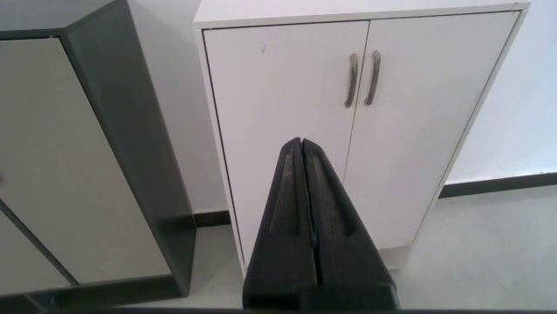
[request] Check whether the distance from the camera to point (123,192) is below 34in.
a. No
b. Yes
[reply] b. Yes
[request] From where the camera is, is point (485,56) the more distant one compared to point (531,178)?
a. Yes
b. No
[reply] b. No
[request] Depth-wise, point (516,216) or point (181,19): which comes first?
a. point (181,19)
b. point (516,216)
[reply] a. point (181,19)
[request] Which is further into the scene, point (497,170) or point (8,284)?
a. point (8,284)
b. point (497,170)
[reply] b. point (497,170)
